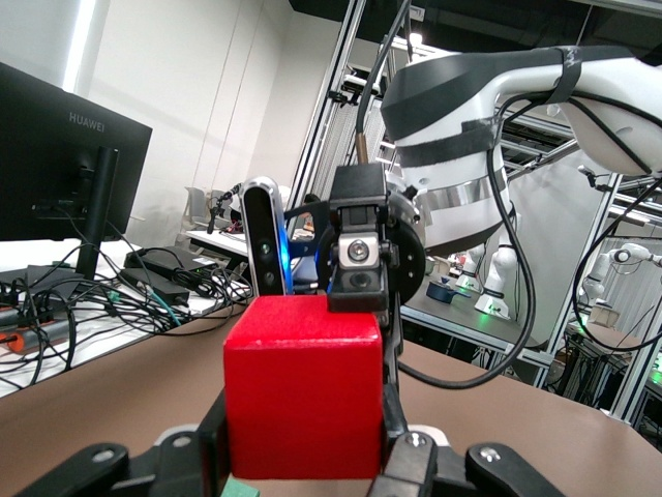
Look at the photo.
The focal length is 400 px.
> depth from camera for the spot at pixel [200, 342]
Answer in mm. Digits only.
877
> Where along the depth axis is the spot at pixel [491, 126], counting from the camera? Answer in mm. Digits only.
356
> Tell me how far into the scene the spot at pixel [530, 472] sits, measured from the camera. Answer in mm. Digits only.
99
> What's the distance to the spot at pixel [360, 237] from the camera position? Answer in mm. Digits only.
149
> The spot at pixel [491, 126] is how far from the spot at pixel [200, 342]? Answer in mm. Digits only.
745
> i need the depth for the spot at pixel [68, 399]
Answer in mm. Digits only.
559
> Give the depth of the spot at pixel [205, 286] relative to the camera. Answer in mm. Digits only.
1221
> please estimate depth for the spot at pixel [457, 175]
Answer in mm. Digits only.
366
